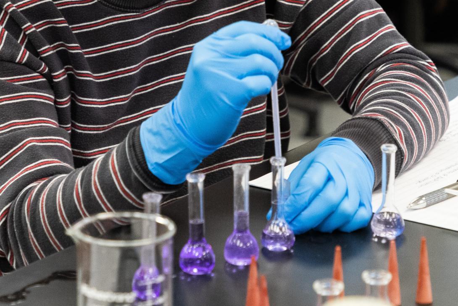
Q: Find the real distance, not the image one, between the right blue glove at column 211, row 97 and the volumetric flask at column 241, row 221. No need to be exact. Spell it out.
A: One hundred twenty-three millimetres
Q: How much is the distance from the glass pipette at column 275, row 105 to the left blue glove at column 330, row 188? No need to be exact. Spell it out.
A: Ninety-nine millimetres
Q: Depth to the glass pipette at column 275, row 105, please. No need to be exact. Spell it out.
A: Nine hundred two millimetres
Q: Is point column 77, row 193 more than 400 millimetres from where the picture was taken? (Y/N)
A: Y
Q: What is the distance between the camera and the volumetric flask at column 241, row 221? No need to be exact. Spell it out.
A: Eight hundred nineteen millimetres
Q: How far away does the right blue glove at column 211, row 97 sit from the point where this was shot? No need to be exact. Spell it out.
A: Eight hundred fifty-six millimetres
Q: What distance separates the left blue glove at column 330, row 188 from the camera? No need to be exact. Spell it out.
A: Nine hundred millimetres
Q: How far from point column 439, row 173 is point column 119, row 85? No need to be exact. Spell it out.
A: Four hundred eleven millimetres
